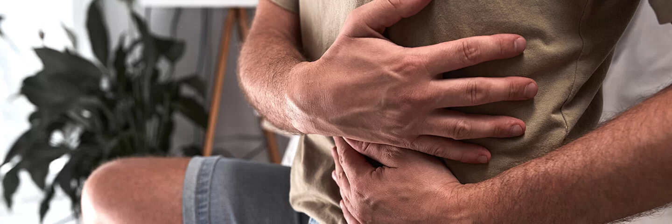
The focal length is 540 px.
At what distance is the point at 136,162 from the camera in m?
0.96

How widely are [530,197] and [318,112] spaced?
0.83 ft

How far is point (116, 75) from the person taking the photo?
1893mm

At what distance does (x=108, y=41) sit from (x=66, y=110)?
29 cm

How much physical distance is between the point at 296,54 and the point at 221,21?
1615 mm

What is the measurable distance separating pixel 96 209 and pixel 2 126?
1.53 metres

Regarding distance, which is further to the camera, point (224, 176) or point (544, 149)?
point (224, 176)

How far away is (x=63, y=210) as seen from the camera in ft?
7.64

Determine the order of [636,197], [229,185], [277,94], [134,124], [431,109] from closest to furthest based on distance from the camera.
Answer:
1. [636,197]
2. [431,109]
3. [277,94]
4. [229,185]
5. [134,124]

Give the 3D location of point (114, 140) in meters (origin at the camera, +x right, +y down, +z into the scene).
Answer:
(-0.77, 0.10, 1.86)

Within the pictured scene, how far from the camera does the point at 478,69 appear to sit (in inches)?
22.8

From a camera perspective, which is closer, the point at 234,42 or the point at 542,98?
the point at 542,98

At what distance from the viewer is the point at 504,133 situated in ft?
1.83

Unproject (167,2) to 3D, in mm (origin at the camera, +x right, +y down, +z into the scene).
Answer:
(-534, -349, 1702)

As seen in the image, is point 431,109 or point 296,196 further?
point 296,196

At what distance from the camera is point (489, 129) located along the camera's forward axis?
560 mm

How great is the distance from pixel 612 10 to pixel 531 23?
0.31 feet

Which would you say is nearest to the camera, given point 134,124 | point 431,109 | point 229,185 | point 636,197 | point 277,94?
point 636,197

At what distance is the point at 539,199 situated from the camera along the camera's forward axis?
529mm

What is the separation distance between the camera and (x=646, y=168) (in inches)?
18.8

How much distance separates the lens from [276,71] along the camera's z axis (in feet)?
2.41

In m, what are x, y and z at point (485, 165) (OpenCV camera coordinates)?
(0.16, 0.06, 0.58)

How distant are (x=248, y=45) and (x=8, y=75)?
165cm
